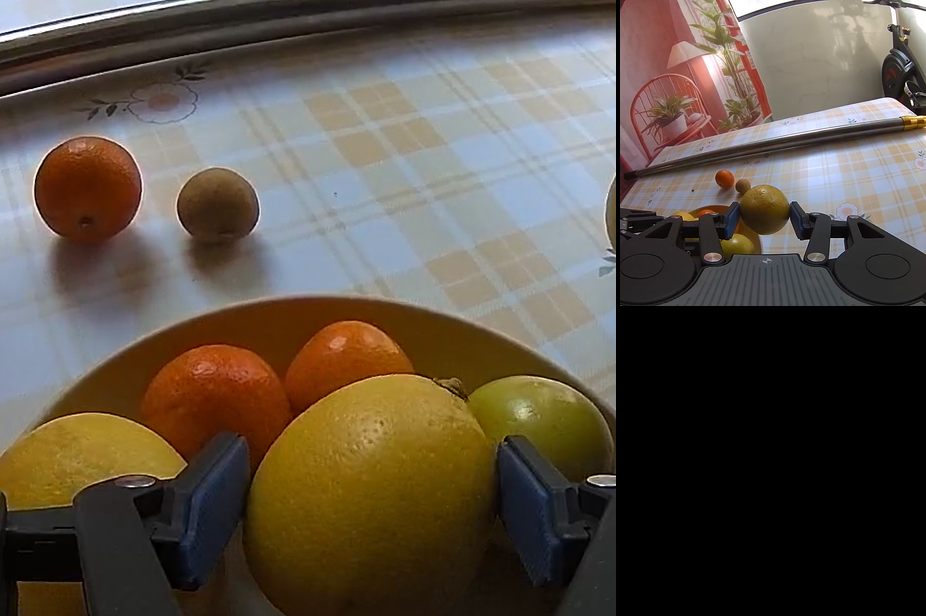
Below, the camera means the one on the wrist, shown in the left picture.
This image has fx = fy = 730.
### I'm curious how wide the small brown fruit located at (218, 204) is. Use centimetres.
2.8 cm

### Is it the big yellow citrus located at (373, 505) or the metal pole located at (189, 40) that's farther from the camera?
It's the metal pole.

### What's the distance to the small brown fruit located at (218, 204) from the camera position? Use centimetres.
Its depth is about 24.4 cm.

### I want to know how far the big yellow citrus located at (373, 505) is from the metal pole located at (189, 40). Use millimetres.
The distance is about 259 mm.

